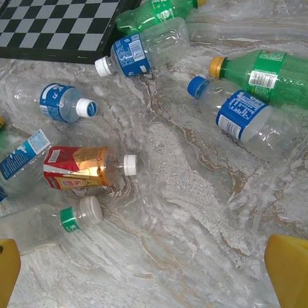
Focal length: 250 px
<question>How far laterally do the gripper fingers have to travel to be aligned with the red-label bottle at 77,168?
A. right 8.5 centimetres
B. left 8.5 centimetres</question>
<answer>B</answer>
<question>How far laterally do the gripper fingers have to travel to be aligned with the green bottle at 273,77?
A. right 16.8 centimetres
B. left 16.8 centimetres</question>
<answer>A</answer>
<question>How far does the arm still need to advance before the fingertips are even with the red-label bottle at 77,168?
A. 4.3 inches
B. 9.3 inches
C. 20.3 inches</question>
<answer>B</answer>
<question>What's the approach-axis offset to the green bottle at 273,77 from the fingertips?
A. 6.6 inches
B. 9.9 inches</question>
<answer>B</answer>
